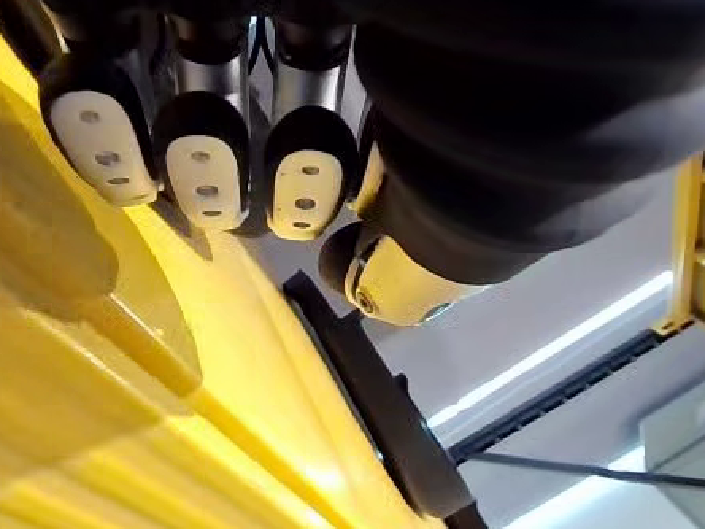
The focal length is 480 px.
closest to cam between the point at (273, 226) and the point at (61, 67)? The point at (61, 67)
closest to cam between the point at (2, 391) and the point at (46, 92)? The point at (2, 391)
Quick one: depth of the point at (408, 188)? ~2.9 inches
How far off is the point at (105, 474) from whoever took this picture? ~3.0 inches
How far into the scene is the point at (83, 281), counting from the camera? ~3.0 inches
